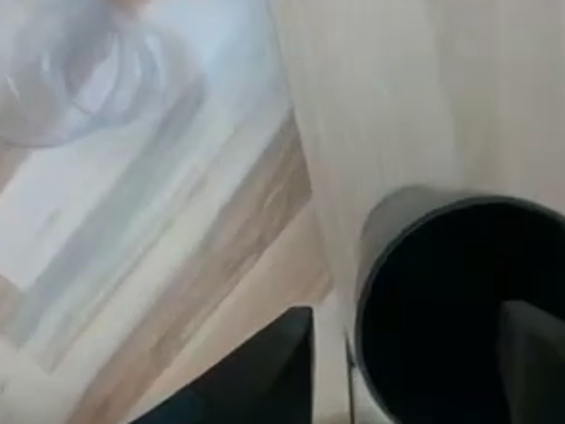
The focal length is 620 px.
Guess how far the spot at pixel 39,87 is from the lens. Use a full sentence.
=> Along the camera's viewing axis, the spot at pixel 39,87 is 34.7 centimetres out.
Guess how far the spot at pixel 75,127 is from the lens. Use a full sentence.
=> Along the camera's viewing axis, the spot at pixel 75,127 is 34.8 centimetres out.
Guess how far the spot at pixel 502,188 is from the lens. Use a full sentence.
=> Along the camera's viewing axis, the spot at pixel 502,188 is 29.4 centimetres out.
